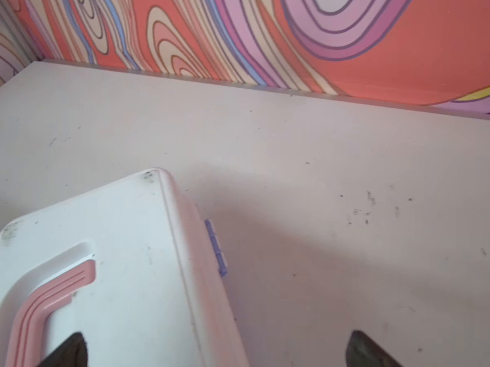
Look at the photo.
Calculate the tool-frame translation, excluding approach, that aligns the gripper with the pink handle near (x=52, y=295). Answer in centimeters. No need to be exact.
Aligning the claw with the pink handle near (x=52, y=295) in the gripper's own frame takes 10 centimeters to the left and 4 centimeters down.
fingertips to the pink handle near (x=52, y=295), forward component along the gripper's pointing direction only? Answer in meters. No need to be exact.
The forward offset of the pink handle near (x=52, y=295) from the gripper's fingertips along the approach axis is 0.06 meters.
